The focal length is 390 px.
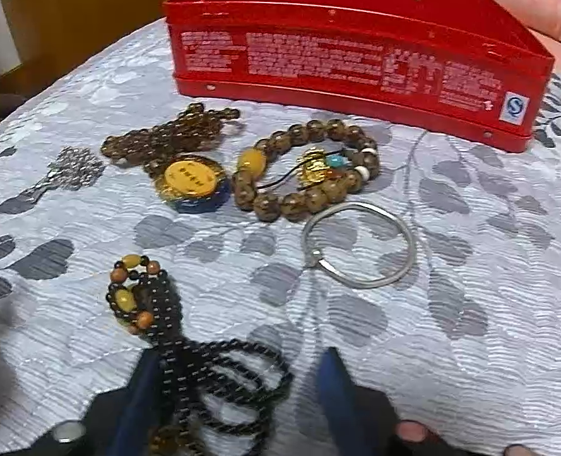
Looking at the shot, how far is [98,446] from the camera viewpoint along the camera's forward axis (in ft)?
0.208

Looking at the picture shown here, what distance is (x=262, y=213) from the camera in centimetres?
16.2

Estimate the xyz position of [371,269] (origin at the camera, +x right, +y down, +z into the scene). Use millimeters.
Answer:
(36, 16, 149)

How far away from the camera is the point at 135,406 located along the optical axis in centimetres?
8.0

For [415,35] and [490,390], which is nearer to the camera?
[490,390]

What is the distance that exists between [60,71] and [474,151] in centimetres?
156.0

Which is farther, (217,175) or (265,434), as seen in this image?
(217,175)

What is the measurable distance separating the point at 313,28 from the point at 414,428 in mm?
200

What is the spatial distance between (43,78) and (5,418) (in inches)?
69.39

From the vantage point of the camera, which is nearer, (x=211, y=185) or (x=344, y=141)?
(x=211, y=185)

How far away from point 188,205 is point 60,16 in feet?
4.910

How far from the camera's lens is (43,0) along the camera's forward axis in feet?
3.478

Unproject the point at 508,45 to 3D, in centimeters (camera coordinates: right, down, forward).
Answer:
(12.6, -10.1, 16.8)

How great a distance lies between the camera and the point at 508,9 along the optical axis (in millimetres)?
673

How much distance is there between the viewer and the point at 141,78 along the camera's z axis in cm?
28.1

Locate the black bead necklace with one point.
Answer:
(213, 388)

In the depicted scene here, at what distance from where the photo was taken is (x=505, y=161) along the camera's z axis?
20.5cm

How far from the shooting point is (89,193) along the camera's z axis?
182 millimetres
